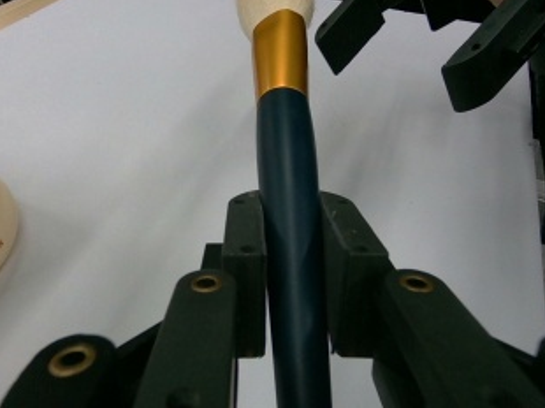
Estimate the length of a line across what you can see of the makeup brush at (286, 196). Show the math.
True size ~ 1.4 cm
Endpoints: (260, 197), (318, 195)
Apparent size = sqrt((318 - 260)**2 + (197 - 195)**2) = 58 px
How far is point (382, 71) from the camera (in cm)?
35.5
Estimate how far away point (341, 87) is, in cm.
33.7
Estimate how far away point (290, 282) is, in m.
0.085
